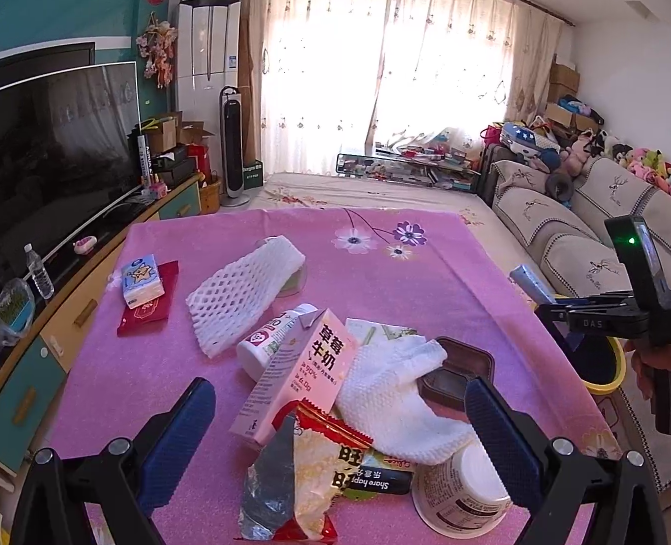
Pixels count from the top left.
How far is the pink milk carton at pixel column 299, row 377 from where the picture was taken?
Answer:
20.5 cm
Estimate how far from the lens the spot at pixel column 501, row 182 is.
Answer:
208.1 cm
Does the white cloth at pixel column 393, row 397 fall at a range of less than 10 cm from the camera? Reply YES or NO.
Answer:
NO
Need the farther of the tissue pack at pixel column 141, row 280 and the paper cup at pixel column 459, row 492 from the camera.
Answer:
The tissue pack
Please tell me the depth of the brown box at pixel column 459, row 372 as seen from the camera.
Answer:
26.9 cm
Farther one, the red snack wrapper at pixel column 303, row 477 or the spot at pixel column 315, row 169?
Answer:
The spot at pixel column 315, row 169
